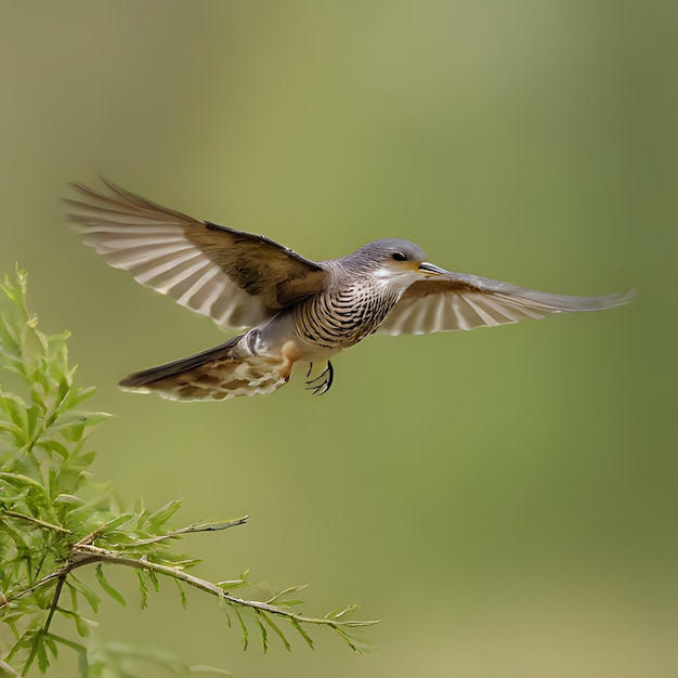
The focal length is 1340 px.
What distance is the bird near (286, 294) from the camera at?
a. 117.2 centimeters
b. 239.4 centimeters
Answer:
a. 117.2 centimeters
